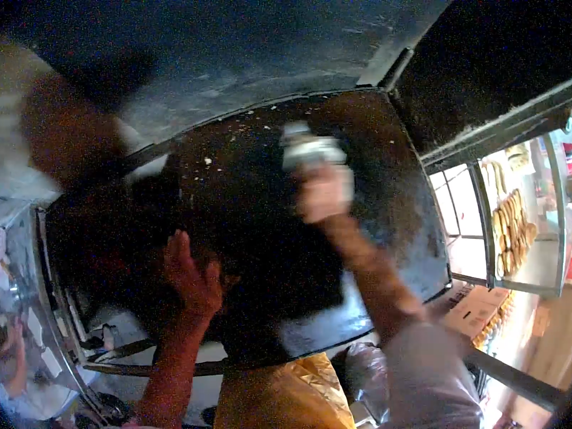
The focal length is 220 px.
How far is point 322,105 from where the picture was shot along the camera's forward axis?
1.684 ft

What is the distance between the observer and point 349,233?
422mm

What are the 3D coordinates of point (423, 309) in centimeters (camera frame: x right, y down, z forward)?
(34.5, 23.5, 43.2)

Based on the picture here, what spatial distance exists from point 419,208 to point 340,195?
238 mm

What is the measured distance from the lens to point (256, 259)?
1.473ft

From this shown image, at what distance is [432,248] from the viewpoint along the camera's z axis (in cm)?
47.0

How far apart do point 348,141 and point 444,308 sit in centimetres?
51.1

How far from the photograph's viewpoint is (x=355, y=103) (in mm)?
525

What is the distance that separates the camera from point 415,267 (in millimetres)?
458

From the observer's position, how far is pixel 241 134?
488 millimetres

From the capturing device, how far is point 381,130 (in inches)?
20.27

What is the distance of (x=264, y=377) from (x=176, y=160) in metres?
0.596

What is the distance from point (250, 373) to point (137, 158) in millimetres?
636

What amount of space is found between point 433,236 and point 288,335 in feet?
1.434

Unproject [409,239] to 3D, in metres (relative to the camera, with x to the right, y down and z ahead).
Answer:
(0.299, 0.059, 0.470)

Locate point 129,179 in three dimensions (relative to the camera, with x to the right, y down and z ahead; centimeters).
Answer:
(-41.6, -9.4, 47.3)

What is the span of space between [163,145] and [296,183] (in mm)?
358

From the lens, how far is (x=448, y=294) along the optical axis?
445 millimetres
